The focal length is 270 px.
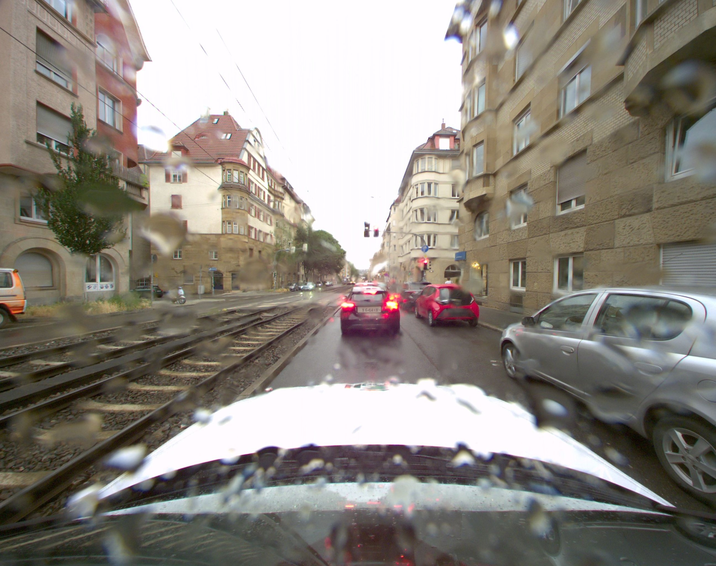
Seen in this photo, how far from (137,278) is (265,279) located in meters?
16.4

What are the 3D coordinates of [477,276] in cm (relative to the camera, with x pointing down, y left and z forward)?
(-31, -735, 1714)

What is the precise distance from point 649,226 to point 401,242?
42226 millimetres

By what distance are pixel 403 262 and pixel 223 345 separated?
1608 inches

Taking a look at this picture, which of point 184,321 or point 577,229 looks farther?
point 184,321

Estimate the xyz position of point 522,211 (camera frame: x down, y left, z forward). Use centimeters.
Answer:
(-305, -705, 1186)

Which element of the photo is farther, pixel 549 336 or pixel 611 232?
pixel 611 232

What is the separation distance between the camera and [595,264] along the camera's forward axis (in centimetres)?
788

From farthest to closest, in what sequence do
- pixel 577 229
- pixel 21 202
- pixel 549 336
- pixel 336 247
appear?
pixel 336 247, pixel 21 202, pixel 577 229, pixel 549 336

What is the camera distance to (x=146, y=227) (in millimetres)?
37573

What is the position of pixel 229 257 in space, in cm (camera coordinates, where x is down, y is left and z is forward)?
(-300, 1713, 3448)

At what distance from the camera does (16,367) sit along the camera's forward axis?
5094 mm

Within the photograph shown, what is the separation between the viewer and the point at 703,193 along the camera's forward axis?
5.33m

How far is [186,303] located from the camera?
59.5 feet

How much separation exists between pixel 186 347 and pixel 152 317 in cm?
680

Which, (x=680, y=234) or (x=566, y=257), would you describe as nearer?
(x=680, y=234)

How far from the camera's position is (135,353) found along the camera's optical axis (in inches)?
222

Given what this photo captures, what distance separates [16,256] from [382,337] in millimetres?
17566

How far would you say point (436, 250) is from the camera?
112 feet

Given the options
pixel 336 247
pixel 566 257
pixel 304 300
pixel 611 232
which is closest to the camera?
pixel 611 232

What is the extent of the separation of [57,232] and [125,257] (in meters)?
7.17

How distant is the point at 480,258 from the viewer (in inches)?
619

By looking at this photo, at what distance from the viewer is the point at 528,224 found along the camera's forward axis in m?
11.1
